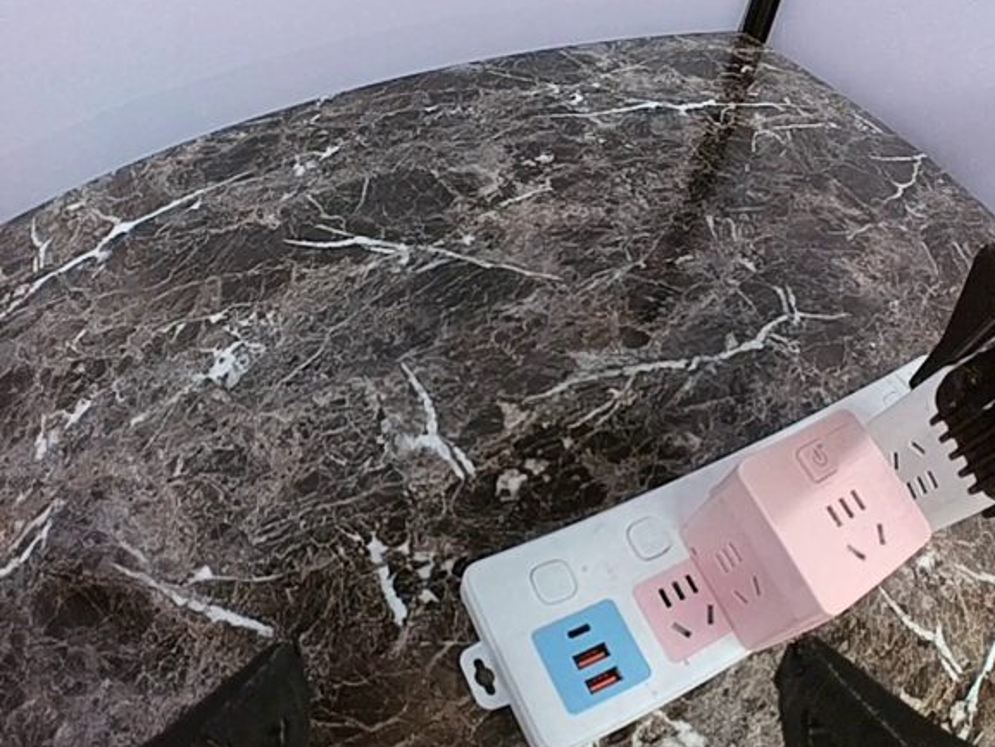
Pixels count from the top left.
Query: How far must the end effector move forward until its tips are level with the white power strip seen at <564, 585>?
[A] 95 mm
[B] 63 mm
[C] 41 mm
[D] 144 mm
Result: A
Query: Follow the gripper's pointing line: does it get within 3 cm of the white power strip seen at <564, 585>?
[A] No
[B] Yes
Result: A
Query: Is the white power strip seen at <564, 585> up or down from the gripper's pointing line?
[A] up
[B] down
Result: B
